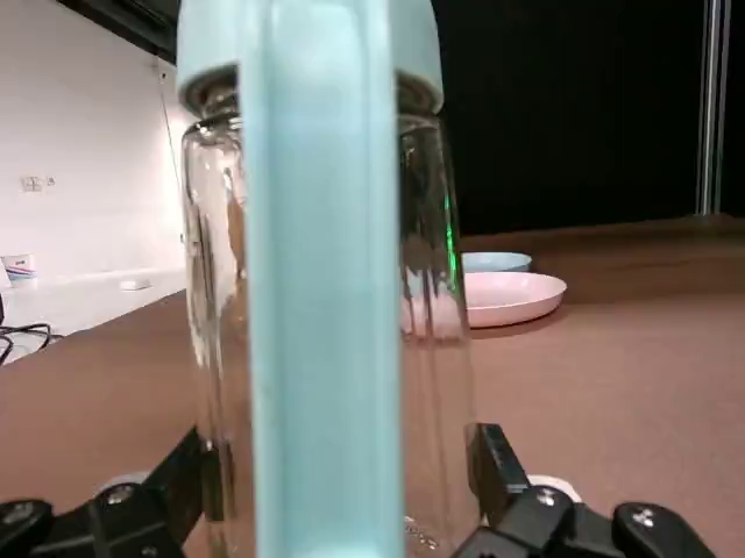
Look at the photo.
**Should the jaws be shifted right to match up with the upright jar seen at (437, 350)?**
Yes

